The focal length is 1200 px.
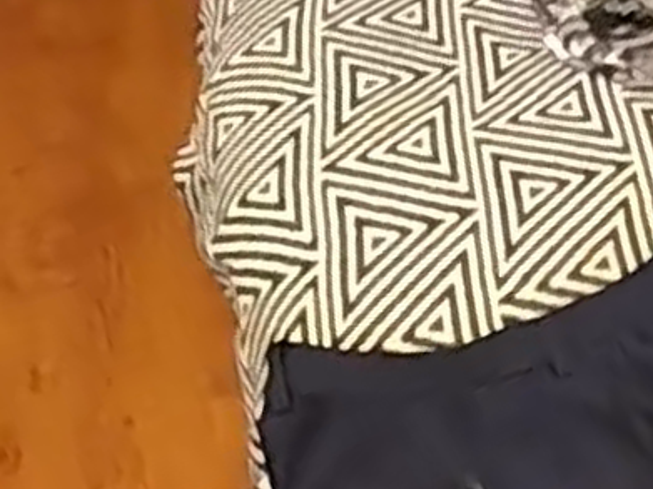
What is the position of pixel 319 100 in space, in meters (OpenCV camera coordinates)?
(-0.004, -0.105, 0.889)

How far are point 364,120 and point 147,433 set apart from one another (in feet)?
1.543

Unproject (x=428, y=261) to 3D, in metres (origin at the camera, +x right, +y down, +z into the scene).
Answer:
(0.067, 0.011, 0.792)

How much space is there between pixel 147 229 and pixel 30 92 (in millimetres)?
312

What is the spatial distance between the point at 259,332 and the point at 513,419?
21.0 centimetres

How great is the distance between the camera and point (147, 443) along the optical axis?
1200 mm

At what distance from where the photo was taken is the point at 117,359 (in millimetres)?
1252

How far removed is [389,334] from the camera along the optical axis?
2.519 ft

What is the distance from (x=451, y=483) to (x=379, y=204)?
0.747ft

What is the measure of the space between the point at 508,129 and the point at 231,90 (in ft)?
0.715

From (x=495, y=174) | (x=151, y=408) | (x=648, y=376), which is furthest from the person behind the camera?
(x=151, y=408)

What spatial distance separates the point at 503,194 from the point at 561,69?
0.434ft

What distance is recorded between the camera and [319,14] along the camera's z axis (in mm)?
951

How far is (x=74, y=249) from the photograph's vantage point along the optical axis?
4.528 feet

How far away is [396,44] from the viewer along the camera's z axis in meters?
0.927

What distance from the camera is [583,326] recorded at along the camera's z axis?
27.87 inches

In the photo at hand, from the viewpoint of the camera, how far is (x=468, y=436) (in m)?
0.679

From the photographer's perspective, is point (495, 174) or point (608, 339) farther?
point (495, 174)

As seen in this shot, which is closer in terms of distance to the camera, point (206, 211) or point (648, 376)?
point (648, 376)

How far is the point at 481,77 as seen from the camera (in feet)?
2.938

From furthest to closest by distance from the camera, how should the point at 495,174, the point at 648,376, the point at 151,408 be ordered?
the point at 151,408, the point at 495,174, the point at 648,376

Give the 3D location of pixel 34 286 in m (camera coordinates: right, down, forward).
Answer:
(-0.307, 0.043, 1.369)

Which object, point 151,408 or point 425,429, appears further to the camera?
point 151,408
